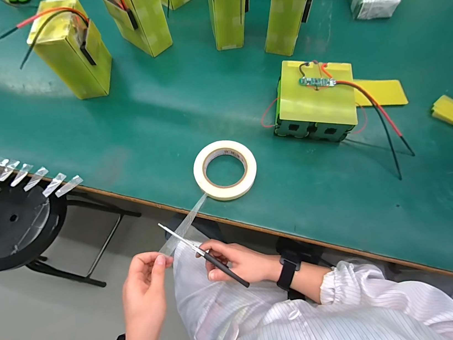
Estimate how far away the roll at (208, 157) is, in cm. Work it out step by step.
Opposite edges: (193, 169), (257, 169)
Actual size ≈ 12.0 cm
Apparent size = 257 - 193 = 64 px
Focal length ≈ 220 px
Distance from the camera = focal length × actual size / apparent size = 220 × 12.0 / 64 = 41.2 cm
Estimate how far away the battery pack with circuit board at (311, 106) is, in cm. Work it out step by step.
Opposite edges: (276, 103), (355, 103)
Actual size ≈ 16.3 cm
Apparent size = 355 - 276 = 79 px
Distance from the camera = focal length × actual size / apparent size = 220 × 16.3 / 79 = 45.4 cm
